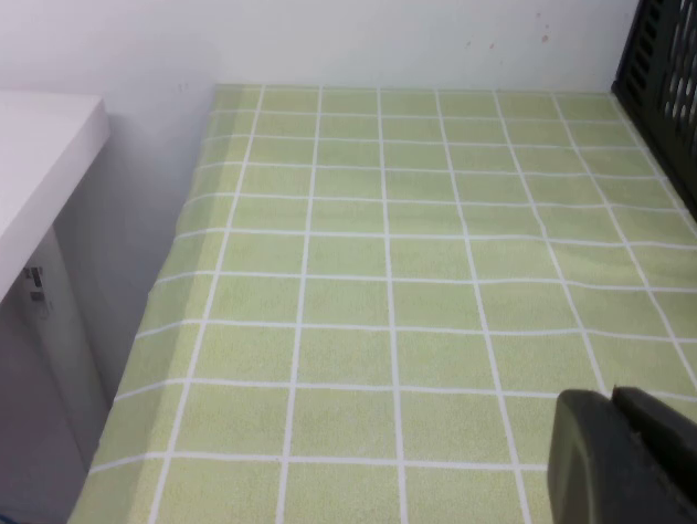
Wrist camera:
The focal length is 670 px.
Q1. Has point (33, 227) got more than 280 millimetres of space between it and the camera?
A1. yes

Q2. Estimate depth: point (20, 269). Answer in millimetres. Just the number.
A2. 417

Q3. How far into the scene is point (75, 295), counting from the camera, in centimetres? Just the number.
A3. 68.4

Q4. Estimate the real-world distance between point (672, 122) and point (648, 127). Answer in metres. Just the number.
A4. 0.034

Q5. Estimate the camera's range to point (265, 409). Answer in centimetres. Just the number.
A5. 29.5

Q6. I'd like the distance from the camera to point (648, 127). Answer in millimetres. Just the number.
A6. 502

